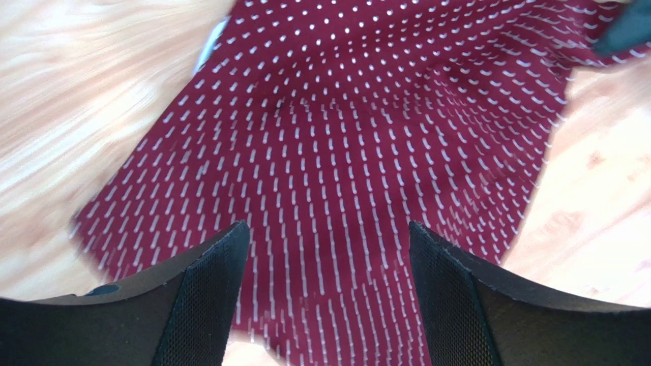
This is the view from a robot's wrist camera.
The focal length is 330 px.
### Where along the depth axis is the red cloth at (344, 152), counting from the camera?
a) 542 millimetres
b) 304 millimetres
b

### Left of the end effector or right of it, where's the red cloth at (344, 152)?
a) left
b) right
b

